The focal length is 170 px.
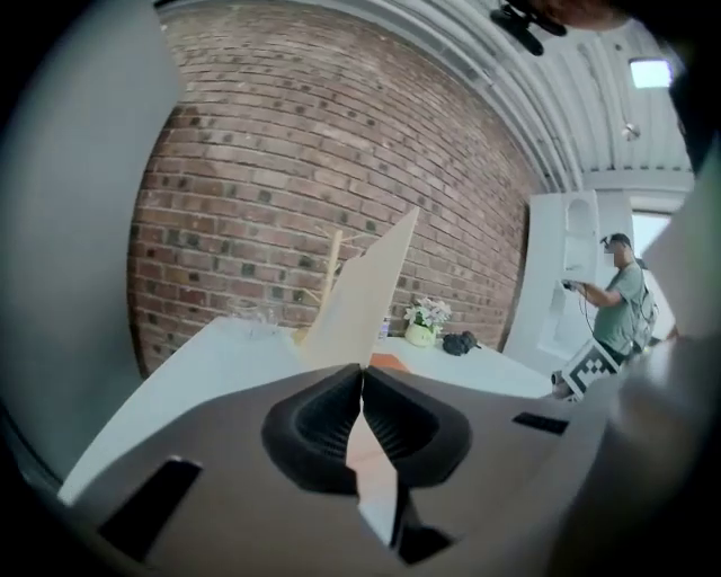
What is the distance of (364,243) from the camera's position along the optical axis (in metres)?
0.60

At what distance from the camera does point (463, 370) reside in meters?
0.50

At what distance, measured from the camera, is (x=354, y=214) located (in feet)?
1.87

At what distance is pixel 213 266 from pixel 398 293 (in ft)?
2.20

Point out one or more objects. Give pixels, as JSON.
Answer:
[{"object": "person", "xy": [620, 303]}, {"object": "cover", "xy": [366, 293]}]

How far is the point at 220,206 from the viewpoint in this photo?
16.20 inches

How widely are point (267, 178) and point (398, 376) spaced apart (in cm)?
61.3

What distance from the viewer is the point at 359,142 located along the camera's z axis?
1.732 ft

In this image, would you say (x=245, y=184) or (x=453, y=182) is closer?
(x=245, y=184)

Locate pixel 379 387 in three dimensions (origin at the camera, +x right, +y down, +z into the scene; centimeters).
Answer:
(1.1, 5.9, 8.8)

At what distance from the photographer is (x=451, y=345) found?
0.61 m

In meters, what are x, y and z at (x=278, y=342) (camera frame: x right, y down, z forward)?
(-0.230, 0.166, 0.444)

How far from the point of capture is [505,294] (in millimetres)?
1054

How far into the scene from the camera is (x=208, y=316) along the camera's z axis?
0.45 meters

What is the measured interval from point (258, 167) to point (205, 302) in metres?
0.47

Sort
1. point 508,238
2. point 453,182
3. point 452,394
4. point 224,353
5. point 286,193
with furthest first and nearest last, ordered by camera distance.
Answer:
point 508,238 → point 453,182 → point 286,193 → point 224,353 → point 452,394

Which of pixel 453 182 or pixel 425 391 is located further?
pixel 453 182

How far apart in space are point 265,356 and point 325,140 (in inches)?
27.42
